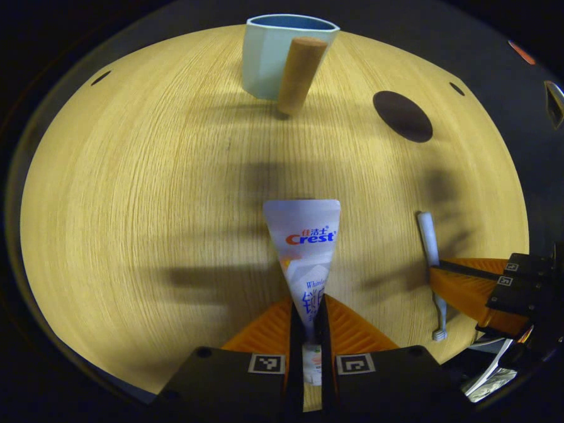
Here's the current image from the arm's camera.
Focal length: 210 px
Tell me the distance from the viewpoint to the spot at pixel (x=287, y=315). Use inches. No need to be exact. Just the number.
4
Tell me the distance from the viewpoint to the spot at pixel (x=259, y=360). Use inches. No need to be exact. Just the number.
2
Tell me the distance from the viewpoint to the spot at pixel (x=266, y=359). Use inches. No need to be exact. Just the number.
2
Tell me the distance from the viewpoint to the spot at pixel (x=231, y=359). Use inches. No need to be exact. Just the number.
2
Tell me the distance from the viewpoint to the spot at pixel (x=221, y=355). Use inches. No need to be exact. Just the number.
2
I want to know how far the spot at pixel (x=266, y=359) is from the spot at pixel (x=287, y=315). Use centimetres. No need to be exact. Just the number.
4
